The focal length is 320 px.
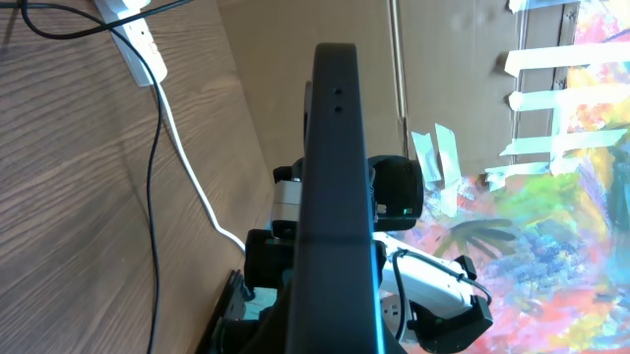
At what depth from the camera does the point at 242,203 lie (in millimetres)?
801

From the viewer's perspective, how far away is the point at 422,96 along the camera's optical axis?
2.918 ft

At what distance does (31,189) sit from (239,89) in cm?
63.1

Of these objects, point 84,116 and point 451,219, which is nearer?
point 84,116

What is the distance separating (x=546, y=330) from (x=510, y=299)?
245 mm

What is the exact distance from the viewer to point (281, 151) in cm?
100.4

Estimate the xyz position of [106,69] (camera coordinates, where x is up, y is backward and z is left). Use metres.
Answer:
(0.146, -0.427, 0.281)

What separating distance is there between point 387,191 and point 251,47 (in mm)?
726

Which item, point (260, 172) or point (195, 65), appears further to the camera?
point (260, 172)

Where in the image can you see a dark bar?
[338, 198]

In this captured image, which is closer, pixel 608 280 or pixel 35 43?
pixel 35 43

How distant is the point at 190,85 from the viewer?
631 mm

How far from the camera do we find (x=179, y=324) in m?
0.499

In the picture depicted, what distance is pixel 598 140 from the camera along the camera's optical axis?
903mm

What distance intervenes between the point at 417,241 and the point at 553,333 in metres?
0.752

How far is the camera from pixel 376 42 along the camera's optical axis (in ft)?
2.724

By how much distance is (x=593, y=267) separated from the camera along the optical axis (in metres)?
1.125

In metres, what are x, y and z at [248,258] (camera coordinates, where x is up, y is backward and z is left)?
(-0.057, -0.225, 0.047)
